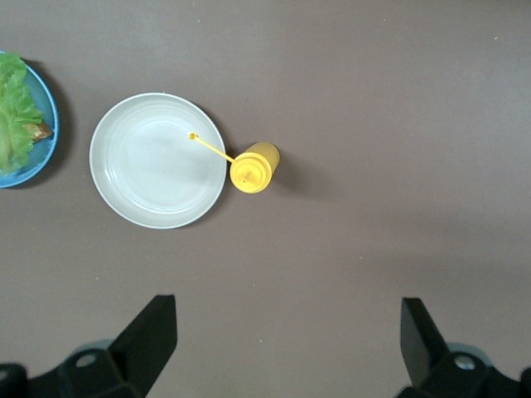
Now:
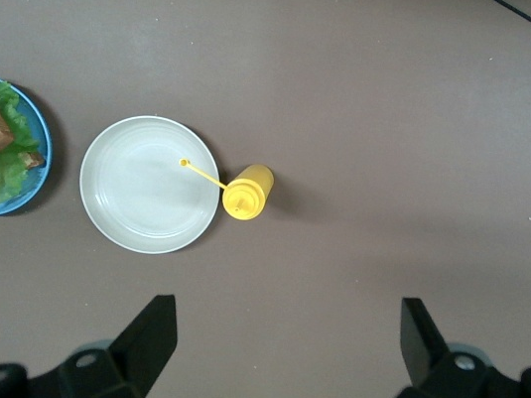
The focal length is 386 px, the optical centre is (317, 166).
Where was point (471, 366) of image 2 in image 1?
on the gripper
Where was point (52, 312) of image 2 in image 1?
[63, 285]
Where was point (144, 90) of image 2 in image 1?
[152, 68]
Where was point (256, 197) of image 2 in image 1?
[263, 170]
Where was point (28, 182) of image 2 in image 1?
[37, 153]
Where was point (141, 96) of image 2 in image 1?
[149, 74]
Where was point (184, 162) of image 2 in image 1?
[192, 135]
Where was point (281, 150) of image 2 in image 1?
[287, 128]
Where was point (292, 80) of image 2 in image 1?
[298, 59]
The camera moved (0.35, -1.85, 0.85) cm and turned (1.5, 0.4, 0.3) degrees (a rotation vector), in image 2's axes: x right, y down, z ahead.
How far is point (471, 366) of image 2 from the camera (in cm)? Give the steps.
In image 1: it moves with the camera, so can't triangulate
Estimated depth ≈ 10.1 cm
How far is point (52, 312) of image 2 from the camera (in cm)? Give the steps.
In image 1: (63, 285)
Lens distortion: small
Without the rotation = (63, 285) rotated by (-1.5, -0.4, -0.3) degrees = (58, 298)
Disparity in y = 298 - 312 = -14 px
Pixels from centre = 298 - 166 = 132 px
Depth = (focal length × move down - pixels from centre × move ahead) / disparity = (386 × (-1.85) - 132 × 0.85) / (-14) = (-714.1 - 112.2) / (-14) = -826.3 / (-14) = 59.0 cm
